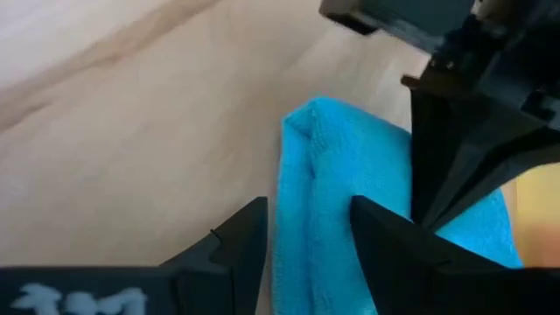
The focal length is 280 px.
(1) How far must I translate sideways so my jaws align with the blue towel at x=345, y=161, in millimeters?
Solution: 17 to the right
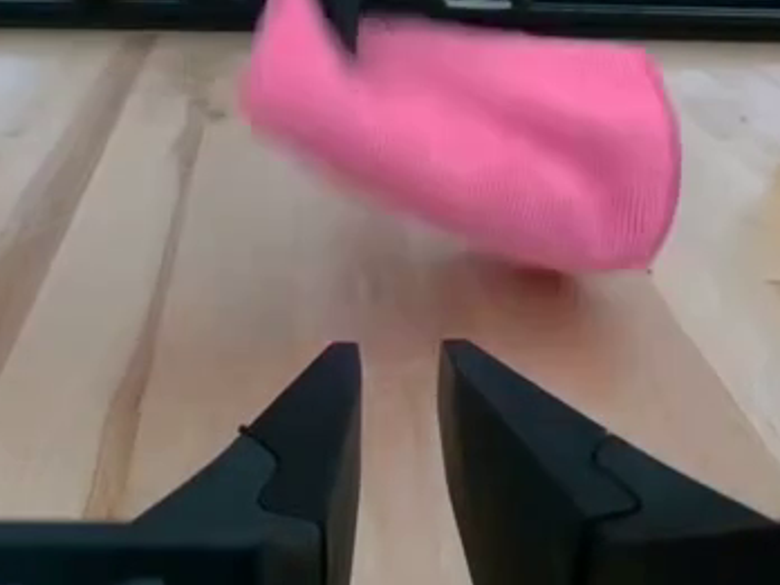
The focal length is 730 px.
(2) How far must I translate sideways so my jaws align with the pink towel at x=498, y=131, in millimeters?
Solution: 45 to the right
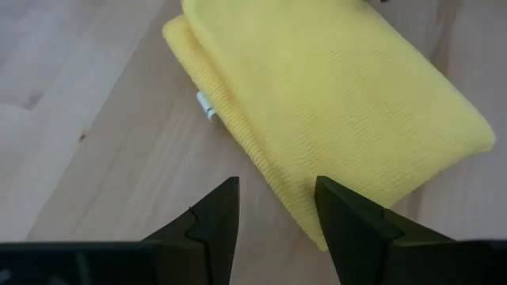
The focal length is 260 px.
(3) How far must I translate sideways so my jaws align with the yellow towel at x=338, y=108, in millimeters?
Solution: 29 to the right
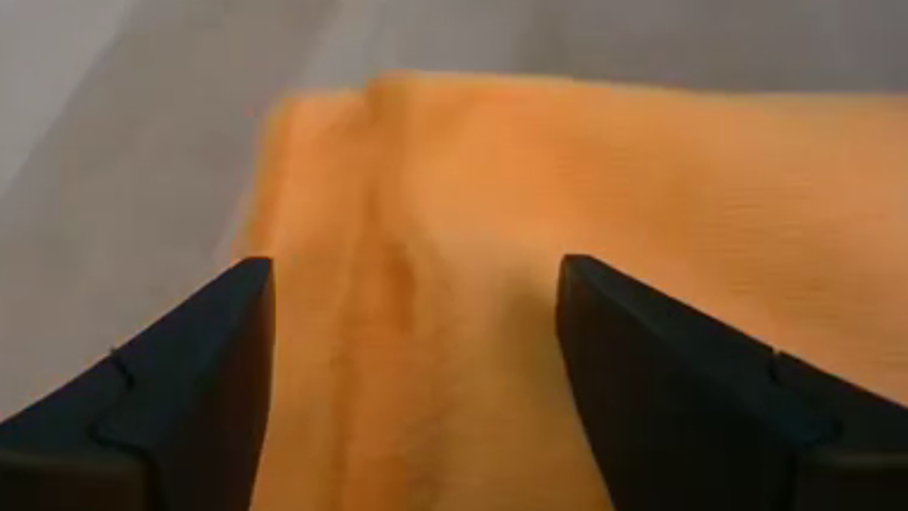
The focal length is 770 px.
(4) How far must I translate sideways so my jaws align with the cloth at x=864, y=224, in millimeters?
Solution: 78 to the right
